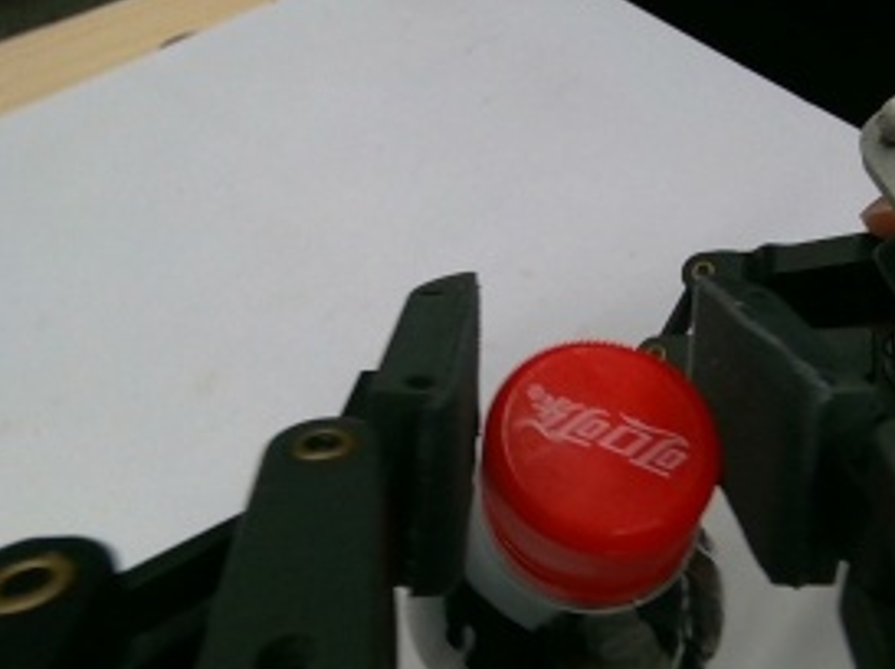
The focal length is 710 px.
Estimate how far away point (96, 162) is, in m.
0.366
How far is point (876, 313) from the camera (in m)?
0.147
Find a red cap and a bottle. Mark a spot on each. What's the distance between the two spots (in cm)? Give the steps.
Red cap: at (601, 450), depth: about 8.9 cm
Bottle: at (581, 411), depth: about 9.3 cm
Offset in the image plane: about 0.5 cm
Depth offset = 9.3 - 8.9 = 0.4 cm
Total distance = sqrt(offset in the image plane^2 + depth offset^2) = sqrt(0.5^2 + 0.4^2) = 0.6 cm
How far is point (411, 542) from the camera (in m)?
0.081
